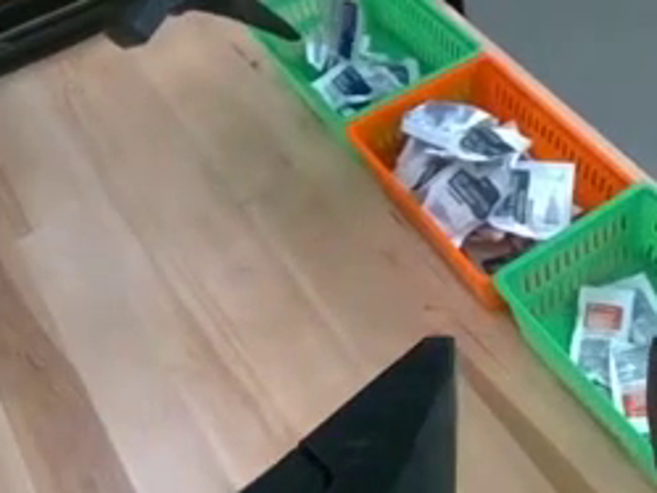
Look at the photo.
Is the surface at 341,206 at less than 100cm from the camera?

Yep.

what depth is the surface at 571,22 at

Approx. 1.908m.

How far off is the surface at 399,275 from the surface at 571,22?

Approx. 1.566m.

